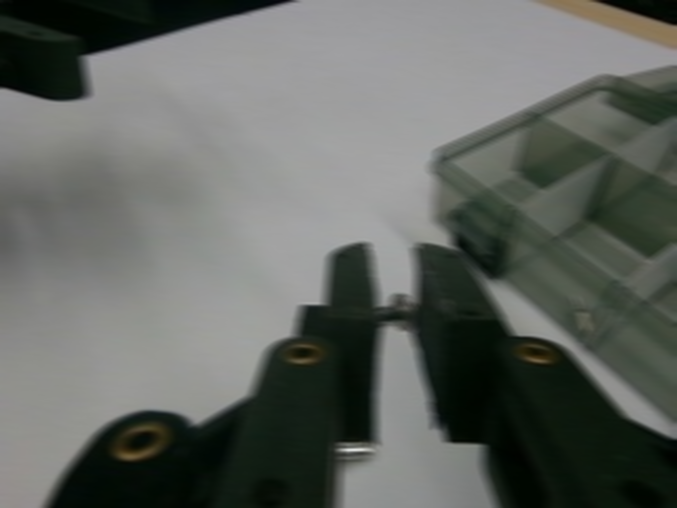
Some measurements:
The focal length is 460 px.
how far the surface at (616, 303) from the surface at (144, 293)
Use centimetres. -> 19.8 cm
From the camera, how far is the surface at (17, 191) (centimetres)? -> 27.9 cm
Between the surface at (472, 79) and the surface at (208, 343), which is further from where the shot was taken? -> the surface at (472, 79)
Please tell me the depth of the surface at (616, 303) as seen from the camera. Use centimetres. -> 15.5 cm
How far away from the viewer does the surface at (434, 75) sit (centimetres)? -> 34.7 cm
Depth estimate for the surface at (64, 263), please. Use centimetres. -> 23.5 cm
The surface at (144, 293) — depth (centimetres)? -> 21.9 cm
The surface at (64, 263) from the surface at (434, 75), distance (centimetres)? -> 27.8 cm
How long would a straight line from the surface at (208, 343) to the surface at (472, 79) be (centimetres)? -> 27.1 cm
